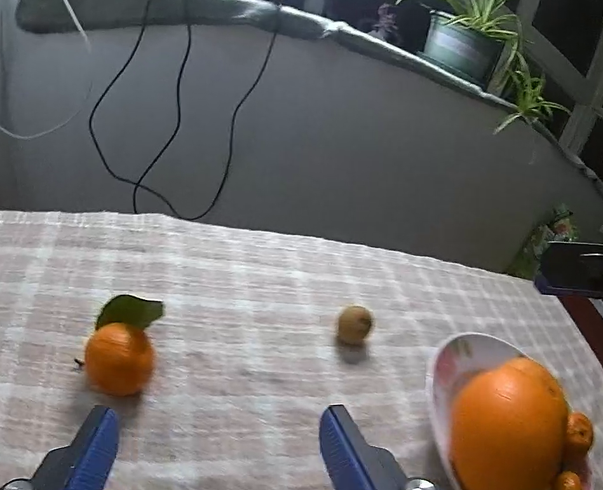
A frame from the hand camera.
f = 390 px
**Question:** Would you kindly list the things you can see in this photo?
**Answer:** I can see orange fruits, a small round brown object, a dish, a checked tablecloth, dark cables, a potted plant and two blue gripper fingers.

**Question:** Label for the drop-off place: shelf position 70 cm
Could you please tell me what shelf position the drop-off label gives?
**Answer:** 70 cm

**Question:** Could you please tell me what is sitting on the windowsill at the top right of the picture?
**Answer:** It is a potted plant with long, thin green leaves.

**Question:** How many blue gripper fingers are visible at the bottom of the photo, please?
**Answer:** Two gripper fingers

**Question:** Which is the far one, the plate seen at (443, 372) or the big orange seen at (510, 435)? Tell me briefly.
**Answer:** Farther: the plate

